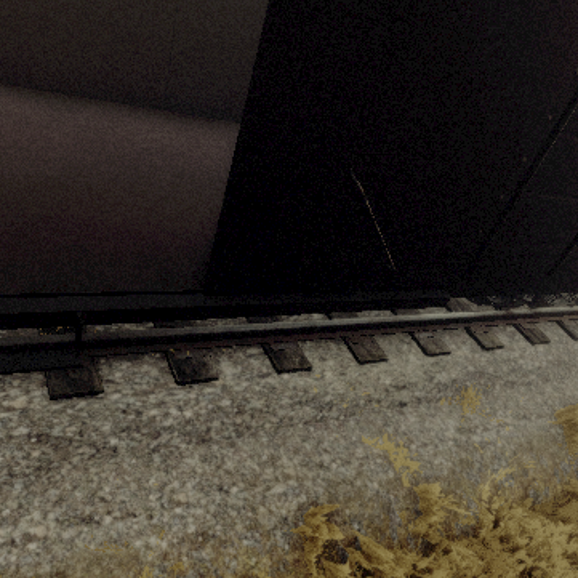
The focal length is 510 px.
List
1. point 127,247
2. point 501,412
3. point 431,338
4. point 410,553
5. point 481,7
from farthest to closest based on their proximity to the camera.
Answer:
point 431,338, point 501,412, point 410,553, point 127,247, point 481,7

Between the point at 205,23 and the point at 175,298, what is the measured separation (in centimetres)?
370

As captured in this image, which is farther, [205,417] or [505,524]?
[505,524]

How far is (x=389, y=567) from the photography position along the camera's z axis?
388 centimetres

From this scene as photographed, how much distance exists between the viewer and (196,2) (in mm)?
5809

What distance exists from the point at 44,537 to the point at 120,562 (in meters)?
0.54

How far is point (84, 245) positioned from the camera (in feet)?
12.4

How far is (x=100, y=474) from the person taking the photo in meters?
3.86

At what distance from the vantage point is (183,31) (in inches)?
233

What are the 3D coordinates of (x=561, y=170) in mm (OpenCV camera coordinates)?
(2364, -986, 4544)

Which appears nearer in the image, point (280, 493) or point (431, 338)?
point (280, 493)

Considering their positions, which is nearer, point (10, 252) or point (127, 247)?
point (10, 252)

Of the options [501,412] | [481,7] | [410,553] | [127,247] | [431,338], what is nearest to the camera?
[481,7]

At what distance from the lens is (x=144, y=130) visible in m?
5.70

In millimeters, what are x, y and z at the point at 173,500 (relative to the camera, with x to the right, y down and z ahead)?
(-899, 1668, 3839)

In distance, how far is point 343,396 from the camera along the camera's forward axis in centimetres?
524

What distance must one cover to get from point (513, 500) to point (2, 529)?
4795 mm

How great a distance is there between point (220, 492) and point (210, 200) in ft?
8.52

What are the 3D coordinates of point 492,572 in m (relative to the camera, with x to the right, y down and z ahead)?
(1.81, 2.53, 4.17)

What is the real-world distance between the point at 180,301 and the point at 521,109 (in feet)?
9.20

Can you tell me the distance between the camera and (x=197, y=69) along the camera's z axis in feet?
20.4

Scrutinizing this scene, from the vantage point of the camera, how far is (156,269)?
379 cm

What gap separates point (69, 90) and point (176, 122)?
3.63 feet
